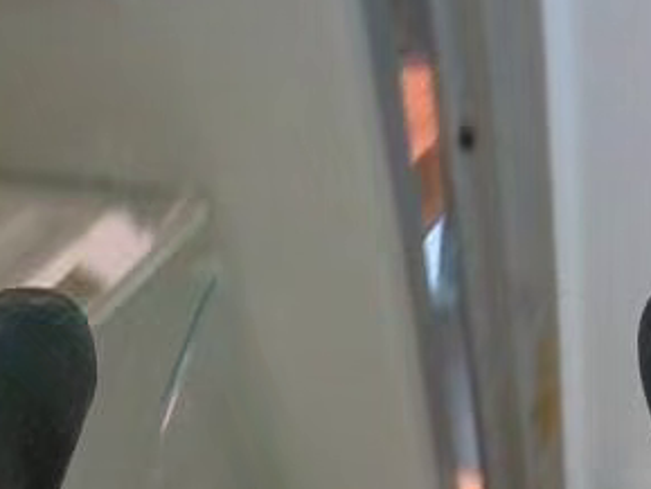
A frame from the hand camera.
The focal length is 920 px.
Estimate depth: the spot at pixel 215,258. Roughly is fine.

39 centimeters.

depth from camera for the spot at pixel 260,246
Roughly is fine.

39 centimeters.

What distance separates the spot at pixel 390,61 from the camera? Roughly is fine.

32 centimeters.

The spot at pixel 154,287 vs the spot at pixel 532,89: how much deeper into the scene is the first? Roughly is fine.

5 centimeters.

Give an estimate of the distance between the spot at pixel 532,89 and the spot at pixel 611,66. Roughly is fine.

3 centimeters.

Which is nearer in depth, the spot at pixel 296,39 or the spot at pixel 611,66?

The spot at pixel 611,66.

